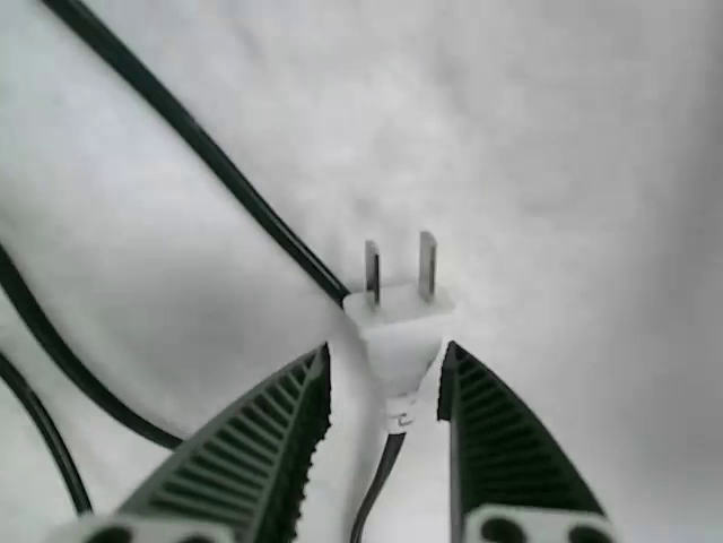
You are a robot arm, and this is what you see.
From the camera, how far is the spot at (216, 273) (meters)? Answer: 0.115 m
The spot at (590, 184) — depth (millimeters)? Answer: 108 mm
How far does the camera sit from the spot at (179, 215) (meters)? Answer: 0.106 m
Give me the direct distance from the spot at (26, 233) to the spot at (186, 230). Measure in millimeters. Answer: 33 mm
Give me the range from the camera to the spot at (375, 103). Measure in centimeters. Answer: 9.5 cm
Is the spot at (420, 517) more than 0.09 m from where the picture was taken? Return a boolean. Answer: true
